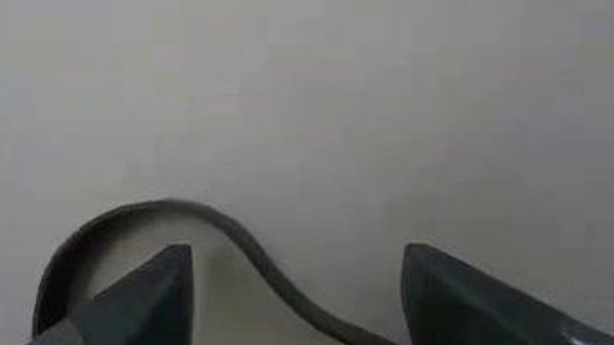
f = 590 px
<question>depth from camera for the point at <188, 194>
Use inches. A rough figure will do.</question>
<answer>5 inches</answer>
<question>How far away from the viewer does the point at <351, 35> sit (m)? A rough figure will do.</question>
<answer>0.12 meters</answer>
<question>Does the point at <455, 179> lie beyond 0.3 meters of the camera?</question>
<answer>no</answer>
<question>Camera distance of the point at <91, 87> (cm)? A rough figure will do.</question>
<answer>12 centimeters</answer>
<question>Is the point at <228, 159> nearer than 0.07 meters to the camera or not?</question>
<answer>no</answer>
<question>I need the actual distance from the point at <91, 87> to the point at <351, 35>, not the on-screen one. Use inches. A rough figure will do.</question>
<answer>2 inches</answer>
